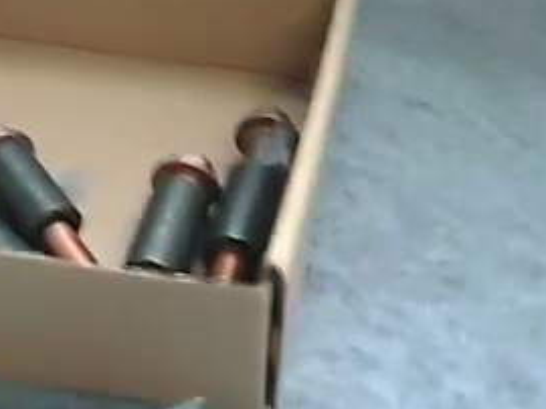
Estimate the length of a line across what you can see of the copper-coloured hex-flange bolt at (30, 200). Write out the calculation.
True size ≈ 1.7 cm
Edges: (6, 217), (58, 182)
Size in pixels = √((58 - 6)² + (217 - 182)²) = 63 px
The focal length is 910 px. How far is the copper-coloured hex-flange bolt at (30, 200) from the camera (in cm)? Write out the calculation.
Distance from the camera = focal length · true size / size in pixels = 910 · 1.7 / 63 = 24.6 cm
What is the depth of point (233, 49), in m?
0.323
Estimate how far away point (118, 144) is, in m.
0.297
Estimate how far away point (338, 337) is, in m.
0.247
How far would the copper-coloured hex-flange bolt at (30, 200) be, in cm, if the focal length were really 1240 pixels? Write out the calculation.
Distance from the camera = focal length · true size / size in pixels = 1240 · 1.7 / 63 = 33.5 cm
